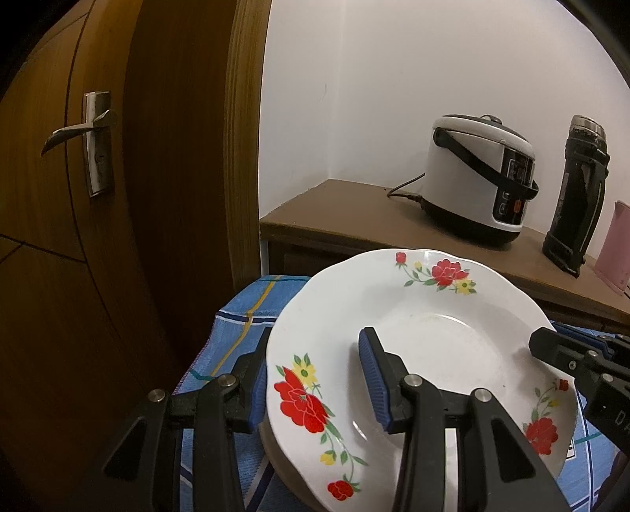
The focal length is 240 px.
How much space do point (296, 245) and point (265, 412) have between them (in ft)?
0.859

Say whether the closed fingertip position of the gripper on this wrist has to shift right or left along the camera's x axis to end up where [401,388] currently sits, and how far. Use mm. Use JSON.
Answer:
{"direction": "right", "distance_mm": 30}

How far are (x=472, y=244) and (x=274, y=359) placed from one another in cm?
34.6

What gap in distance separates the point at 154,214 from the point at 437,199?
42.5cm

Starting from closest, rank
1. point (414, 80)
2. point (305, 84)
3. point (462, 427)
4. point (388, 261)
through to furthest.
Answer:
1. point (462, 427)
2. point (388, 261)
3. point (305, 84)
4. point (414, 80)

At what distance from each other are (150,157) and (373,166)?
53.8 cm

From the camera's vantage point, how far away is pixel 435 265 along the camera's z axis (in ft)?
0.533

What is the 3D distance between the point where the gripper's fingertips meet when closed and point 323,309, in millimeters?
14

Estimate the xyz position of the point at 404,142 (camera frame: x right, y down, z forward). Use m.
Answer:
(0.232, -0.336, 0.544)

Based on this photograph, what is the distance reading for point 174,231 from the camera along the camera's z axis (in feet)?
0.902

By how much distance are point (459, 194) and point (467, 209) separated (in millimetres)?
25

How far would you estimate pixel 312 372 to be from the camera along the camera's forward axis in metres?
0.106

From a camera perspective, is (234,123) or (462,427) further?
(234,123)

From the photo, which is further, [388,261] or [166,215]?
[166,215]

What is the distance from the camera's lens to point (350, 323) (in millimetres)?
139

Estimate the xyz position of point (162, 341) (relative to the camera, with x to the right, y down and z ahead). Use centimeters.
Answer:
(-31.5, 14.5, 40.6)

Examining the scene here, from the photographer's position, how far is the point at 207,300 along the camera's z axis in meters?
0.316

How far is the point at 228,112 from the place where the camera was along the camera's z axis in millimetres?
188

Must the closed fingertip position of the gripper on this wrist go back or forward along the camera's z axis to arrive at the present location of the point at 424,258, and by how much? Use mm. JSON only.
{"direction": "forward", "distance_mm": 33}

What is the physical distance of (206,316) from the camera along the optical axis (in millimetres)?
335

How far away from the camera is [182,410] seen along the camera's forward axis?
65mm

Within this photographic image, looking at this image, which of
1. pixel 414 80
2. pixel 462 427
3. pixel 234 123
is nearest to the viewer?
pixel 462 427

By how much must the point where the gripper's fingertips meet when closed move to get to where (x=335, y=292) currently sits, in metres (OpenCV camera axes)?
(0.011, -0.022, 0.007)

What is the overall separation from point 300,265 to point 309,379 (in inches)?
9.84

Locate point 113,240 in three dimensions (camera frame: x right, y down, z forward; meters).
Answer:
(-0.310, -0.045, 0.270)

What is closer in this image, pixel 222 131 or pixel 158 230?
pixel 222 131

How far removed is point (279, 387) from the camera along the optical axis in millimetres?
87
